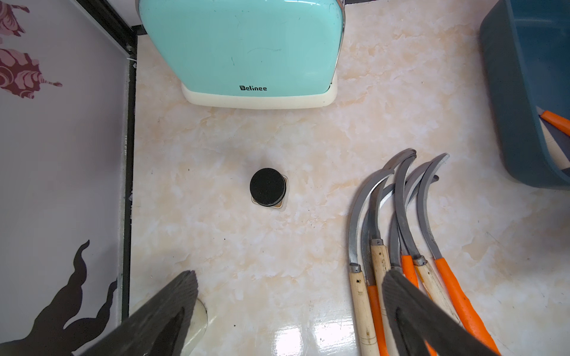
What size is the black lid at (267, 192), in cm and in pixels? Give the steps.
Physical size ≈ 4.2 cm
Edge pixels: (267, 168), (267, 206)
Apparent size = 206 − 168 = 38 px
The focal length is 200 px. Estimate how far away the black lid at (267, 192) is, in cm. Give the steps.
Distance from the camera = focal length × physical size ÷ apparent size = 200 × 4.2 ÷ 38 = 22.1 cm
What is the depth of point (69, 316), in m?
0.274
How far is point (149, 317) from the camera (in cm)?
7.1
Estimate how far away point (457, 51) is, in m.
0.394
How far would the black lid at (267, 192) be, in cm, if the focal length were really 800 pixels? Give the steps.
Distance from the camera = focal length × physical size ÷ apparent size = 800 × 4.2 ÷ 38 = 88.4 cm
